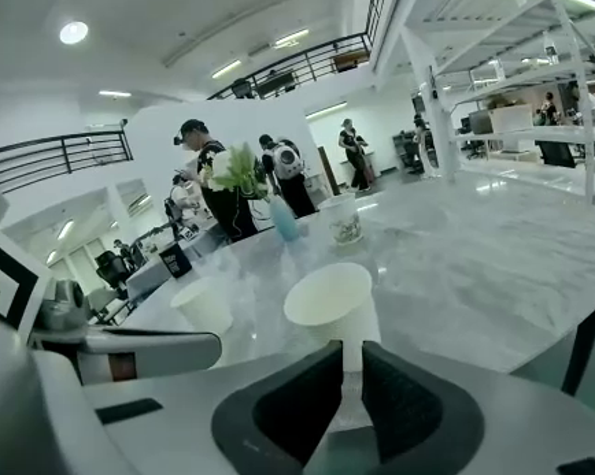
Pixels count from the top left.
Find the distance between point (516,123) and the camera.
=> 93.3 cm.
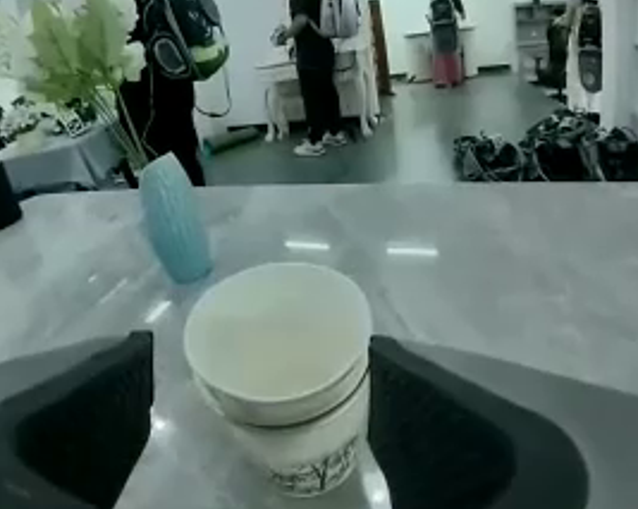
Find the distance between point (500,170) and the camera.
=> 189.0 cm.
